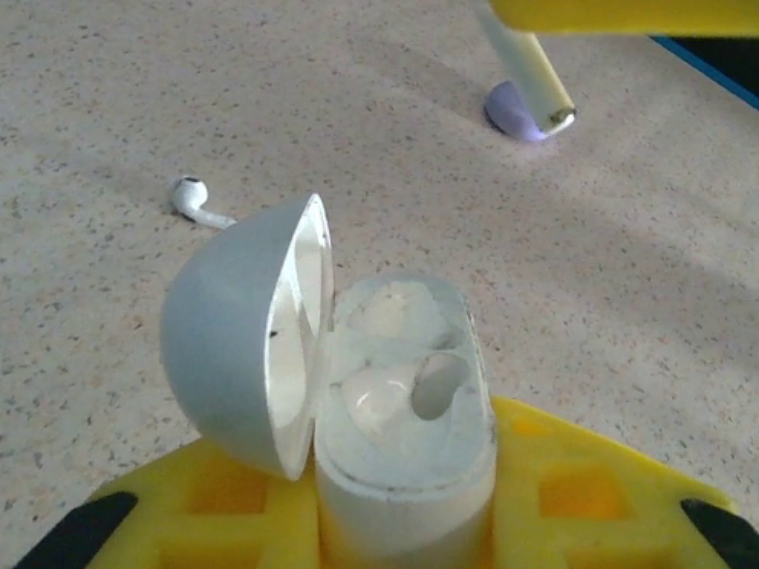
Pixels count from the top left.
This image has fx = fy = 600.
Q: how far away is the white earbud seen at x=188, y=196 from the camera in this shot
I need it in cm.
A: Roughly 25.8 cm.
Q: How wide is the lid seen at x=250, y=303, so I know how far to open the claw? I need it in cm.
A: Roughly 1.9 cm.
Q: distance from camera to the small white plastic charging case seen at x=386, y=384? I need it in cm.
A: Roughly 6.8 cm.
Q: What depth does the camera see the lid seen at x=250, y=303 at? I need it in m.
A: Roughly 0.060 m.
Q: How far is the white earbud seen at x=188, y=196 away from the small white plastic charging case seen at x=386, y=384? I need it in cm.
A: Roughly 21.2 cm.
